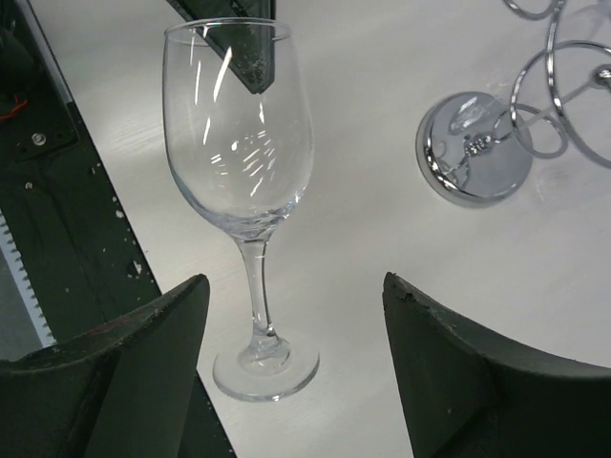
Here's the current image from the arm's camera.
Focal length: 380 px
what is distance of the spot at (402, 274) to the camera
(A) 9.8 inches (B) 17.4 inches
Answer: B
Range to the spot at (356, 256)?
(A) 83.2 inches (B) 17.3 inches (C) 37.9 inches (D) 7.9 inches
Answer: B
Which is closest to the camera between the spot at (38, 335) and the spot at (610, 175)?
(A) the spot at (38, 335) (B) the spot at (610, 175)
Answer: A
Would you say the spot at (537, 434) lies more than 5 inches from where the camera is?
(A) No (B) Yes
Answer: A
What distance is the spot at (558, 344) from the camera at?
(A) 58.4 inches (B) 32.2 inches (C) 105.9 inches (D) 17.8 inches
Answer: D
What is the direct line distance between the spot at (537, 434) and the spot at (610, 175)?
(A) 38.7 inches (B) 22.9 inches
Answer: B
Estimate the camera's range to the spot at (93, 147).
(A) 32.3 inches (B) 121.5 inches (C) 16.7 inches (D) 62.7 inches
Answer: C
